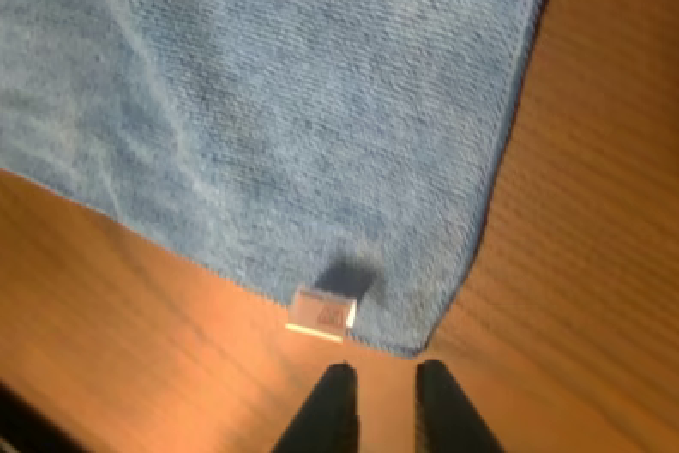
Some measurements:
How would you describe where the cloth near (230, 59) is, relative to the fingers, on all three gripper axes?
Left by 2.1 inches / up by 1.4 inches / forward by 5.1 inches
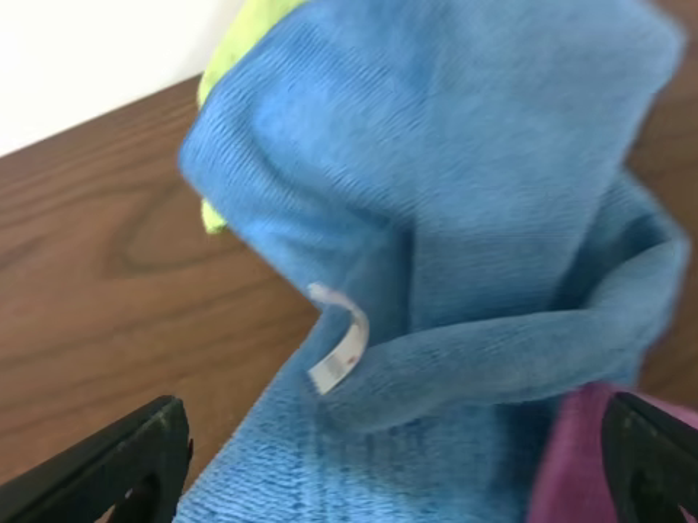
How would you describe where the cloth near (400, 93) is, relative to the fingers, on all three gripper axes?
Right by 0.1 inches / up by 2.2 inches / forward by 3.9 inches
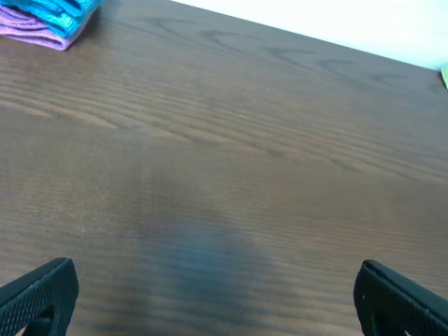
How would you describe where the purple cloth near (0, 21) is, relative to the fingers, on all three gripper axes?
Left by 9.5 inches / up by 2.8 inches / forward by 12.1 inches
